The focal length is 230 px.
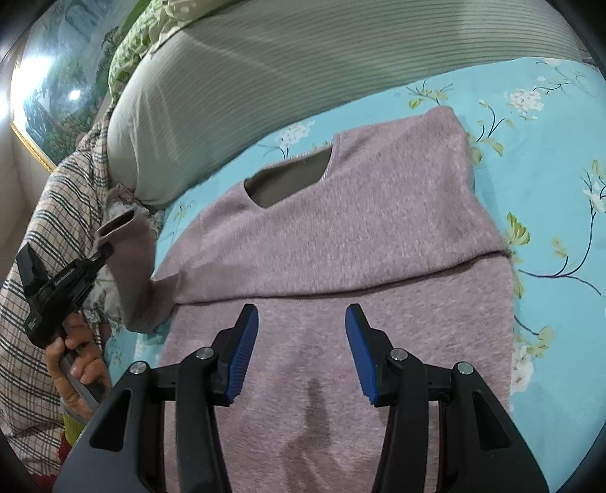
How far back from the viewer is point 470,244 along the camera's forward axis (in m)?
0.14

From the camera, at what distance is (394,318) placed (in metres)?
0.15

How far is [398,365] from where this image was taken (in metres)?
0.07

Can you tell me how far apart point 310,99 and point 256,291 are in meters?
0.34

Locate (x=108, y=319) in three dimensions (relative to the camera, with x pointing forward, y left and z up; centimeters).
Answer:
(51.6, 60.2, -20.6)

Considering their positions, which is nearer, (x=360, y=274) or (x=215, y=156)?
(x=360, y=274)

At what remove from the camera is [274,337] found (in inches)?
7.92

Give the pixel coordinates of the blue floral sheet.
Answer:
[549, 125]

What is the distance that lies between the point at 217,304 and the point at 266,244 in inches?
3.86

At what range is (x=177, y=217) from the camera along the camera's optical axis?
0.52 meters

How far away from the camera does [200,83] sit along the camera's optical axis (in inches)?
12.69

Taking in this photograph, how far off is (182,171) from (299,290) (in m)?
0.48

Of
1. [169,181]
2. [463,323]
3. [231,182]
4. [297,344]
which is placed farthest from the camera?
[169,181]

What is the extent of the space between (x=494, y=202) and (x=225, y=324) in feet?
0.98

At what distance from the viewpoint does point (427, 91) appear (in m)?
0.25

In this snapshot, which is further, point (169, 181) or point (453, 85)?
point (169, 181)

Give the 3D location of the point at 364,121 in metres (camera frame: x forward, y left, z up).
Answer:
(0.299, -0.093, 0.195)

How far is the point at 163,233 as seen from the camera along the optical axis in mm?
552
